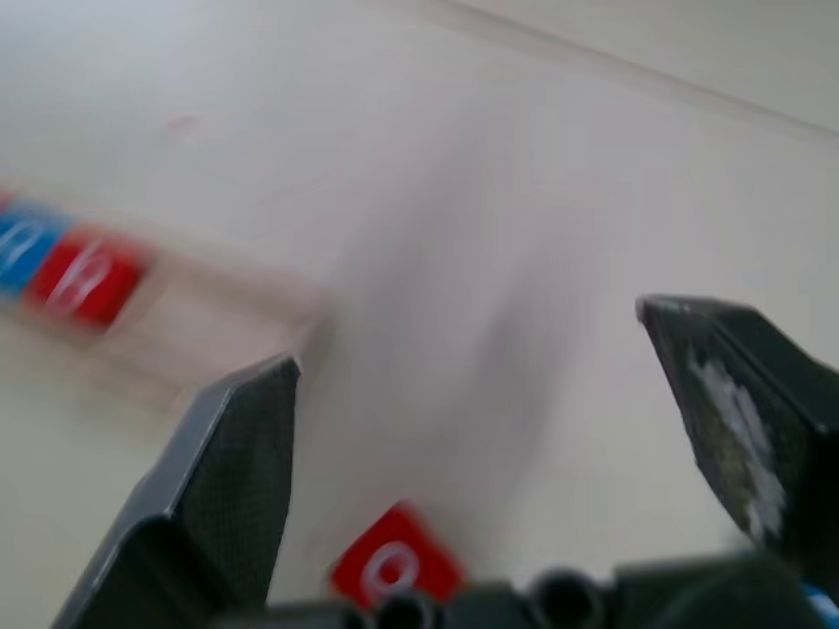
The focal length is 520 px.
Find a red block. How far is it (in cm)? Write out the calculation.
Position in the image: (88, 275)
Edge pixels: (64, 316), (112, 236)
Size in pixels = sqrt((112 - 64)**2 + (316 - 236)**2) = 93 px
True size ~ 3.3 cm
Depth = focal length * true size / size in pixels = 520 * 3.3 / 93 = 18.5 cm
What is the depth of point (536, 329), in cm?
18.9
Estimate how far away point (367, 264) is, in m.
0.20
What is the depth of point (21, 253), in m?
0.18
